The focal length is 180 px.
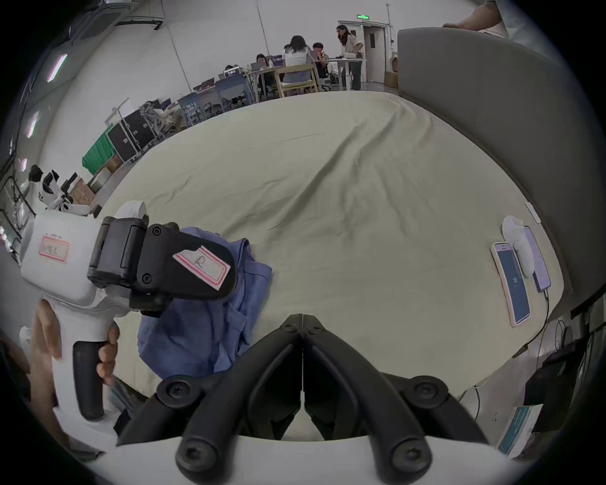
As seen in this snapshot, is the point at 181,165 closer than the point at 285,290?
No

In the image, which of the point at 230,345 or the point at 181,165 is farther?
the point at 181,165

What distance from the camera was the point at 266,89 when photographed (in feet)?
9.74

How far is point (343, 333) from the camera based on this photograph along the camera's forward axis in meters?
0.20

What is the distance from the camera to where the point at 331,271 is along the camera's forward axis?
0.24 meters

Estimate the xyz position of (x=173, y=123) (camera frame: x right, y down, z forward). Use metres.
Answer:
(-2.699, -2.495, 2.562)

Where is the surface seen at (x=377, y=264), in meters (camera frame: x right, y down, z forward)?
(0.104, 0.030, 0.237)

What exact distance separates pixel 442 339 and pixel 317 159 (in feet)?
1.38

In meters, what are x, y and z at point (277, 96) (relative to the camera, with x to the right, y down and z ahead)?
(-0.566, -3.289, 3.154)

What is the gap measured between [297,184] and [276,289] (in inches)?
8.46

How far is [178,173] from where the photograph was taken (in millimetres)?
515

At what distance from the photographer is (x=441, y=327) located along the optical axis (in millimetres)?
171

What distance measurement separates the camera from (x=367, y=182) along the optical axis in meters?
0.33

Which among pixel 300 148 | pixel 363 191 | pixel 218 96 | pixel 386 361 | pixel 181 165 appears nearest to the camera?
pixel 386 361

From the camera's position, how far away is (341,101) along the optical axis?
2.377 ft

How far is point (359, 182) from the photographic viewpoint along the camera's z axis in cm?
33.2

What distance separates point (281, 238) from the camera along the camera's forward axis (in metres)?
0.28

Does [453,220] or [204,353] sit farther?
[453,220]

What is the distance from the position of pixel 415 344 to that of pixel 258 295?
21.3 cm

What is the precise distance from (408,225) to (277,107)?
92.9 cm

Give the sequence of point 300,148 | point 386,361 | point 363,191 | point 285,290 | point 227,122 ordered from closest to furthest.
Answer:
point 386,361, point 285,290, point 363,191, point 300,148, point 227,122

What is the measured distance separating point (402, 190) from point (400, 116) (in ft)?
1.66

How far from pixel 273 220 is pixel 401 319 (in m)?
0.25
